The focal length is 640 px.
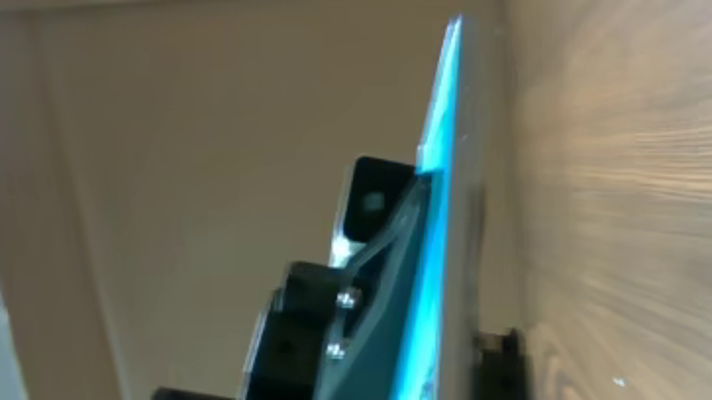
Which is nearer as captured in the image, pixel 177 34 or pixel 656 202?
pixel 656 202

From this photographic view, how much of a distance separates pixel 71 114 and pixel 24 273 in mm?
235

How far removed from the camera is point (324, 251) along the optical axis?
89.0 cm

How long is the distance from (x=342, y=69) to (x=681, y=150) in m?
0.59

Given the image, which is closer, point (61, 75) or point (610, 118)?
point (610, 118)

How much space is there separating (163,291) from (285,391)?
748 millimetres

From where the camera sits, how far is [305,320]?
23.4 centimetres

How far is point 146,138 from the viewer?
90.5cm

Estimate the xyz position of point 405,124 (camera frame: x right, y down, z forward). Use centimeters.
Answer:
(6.8, -10.0, 86.2)

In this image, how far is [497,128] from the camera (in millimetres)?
841

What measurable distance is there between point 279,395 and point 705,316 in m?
0.23

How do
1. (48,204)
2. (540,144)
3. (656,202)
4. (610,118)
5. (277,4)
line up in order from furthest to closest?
(48,204)
(277,4)
(540,144)
(610,118)
(656,202)

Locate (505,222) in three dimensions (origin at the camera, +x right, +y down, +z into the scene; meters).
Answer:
(0.204, 0.031, 0.847)

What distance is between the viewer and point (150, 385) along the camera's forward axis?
0.95 m

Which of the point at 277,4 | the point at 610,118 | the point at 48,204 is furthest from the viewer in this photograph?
the point at 48,204

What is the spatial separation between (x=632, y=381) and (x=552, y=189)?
9.56 inches

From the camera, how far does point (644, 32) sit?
36.1 centimetres

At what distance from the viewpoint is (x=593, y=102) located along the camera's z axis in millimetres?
470

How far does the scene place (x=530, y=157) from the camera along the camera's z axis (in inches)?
28.01

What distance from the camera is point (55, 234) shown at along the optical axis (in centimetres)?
93.6

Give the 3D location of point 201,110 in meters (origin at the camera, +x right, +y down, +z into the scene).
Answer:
(-0.201, -0.116, 0.892)

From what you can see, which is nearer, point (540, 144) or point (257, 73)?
point (540, 144)

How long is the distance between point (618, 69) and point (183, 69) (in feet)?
2.06
